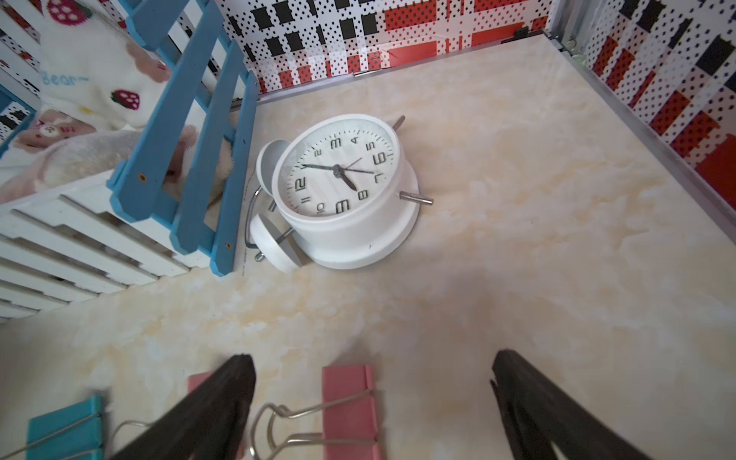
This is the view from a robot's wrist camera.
How far are the tips of the gripper jaws from the white alarm clock? [cm]
12.6 cm
From the wrist cam's point of view, where is the pink binder clip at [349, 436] relative to the gripper's aim, horizontally and vertically? [cm]
left: 1.2 cm, down: 7.3 cm
